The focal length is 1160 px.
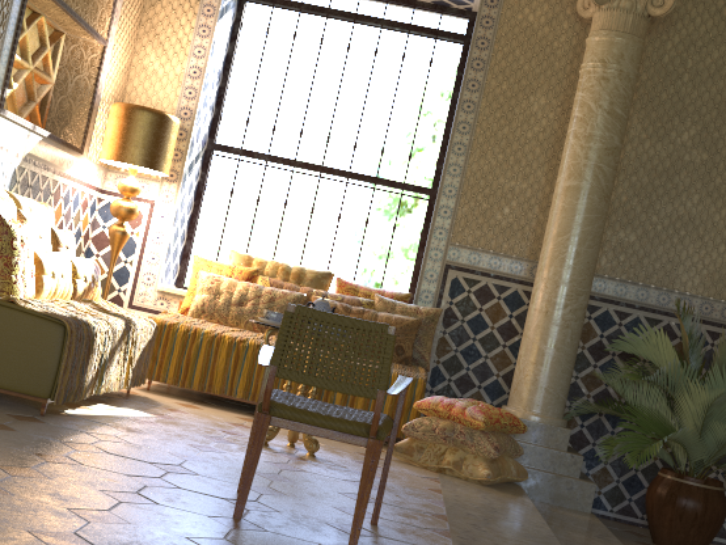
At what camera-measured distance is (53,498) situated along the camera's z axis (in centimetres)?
570

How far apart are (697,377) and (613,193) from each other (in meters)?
2.29

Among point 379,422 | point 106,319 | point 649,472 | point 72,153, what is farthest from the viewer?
point 649,472

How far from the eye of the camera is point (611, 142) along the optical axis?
11.8 m

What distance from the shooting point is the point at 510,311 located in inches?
499

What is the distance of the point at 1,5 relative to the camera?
29.6ft

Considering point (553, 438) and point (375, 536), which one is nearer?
point (375, 536)

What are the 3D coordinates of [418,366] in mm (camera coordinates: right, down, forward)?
(578, 979, 12150)

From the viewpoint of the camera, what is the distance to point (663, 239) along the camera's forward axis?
12646mm

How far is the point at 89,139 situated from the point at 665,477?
21.9 feet

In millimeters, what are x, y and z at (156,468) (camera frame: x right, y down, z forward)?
(-1296, 1231, 7216)

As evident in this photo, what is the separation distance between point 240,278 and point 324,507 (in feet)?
17.8

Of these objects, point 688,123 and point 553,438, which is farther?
point 688,123

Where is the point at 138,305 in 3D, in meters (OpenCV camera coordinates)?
(-2.51, 0.37, 12.83)

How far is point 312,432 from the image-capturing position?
6.46 meters

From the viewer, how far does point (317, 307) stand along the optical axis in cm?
951

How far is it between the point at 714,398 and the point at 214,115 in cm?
655

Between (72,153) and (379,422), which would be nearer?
(379,422)

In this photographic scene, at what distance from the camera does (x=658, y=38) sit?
1274 centimetres

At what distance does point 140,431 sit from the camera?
28.3 ft

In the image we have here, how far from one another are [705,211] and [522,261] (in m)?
2.01

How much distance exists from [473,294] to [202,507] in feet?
22.3

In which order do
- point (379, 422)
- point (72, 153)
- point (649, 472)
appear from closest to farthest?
1. point (379, 422)
2. point (72, 153)
3. point (649, 472)
